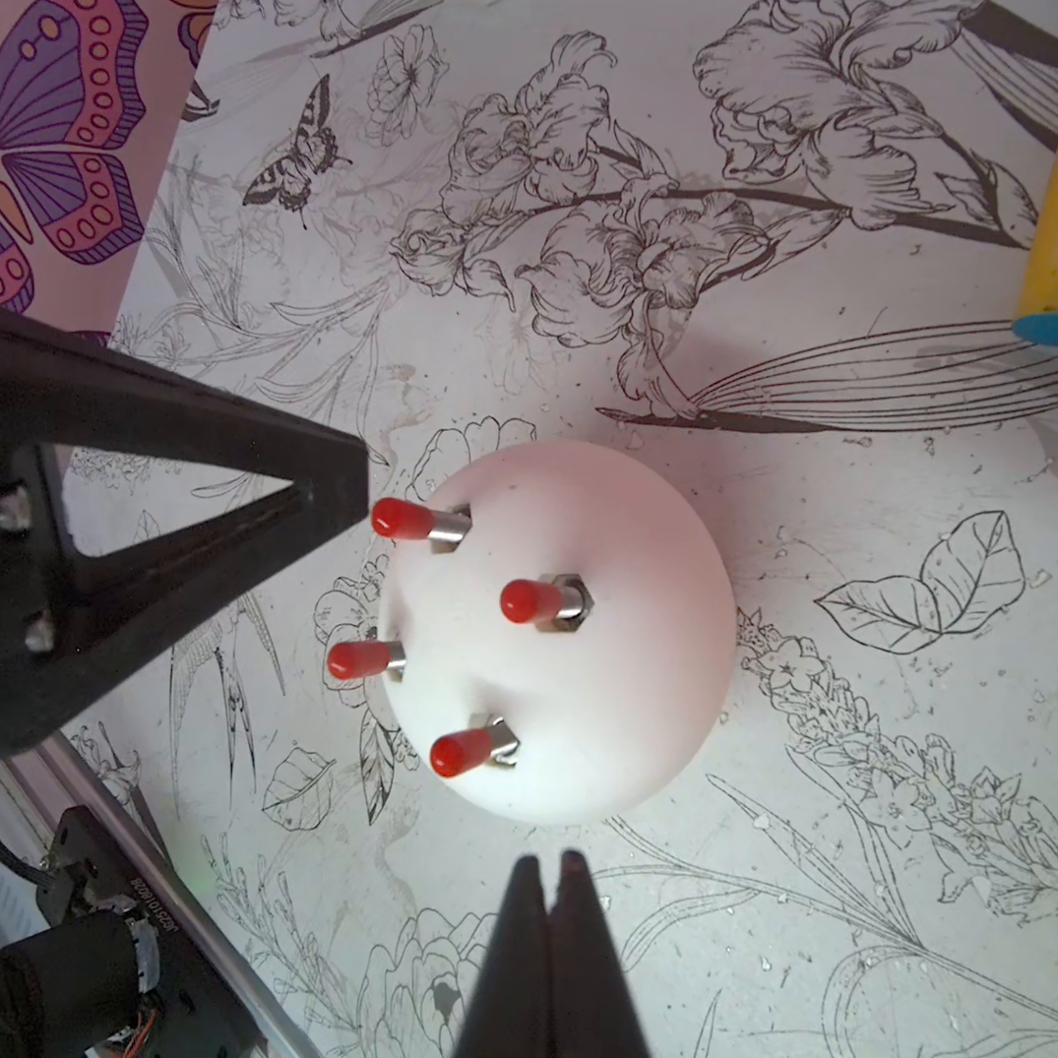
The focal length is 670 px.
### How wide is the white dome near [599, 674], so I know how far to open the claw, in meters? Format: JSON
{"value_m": 0.10}

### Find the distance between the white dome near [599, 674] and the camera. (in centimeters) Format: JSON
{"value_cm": 17}

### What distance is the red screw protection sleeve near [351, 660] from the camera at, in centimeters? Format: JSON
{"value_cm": 18}

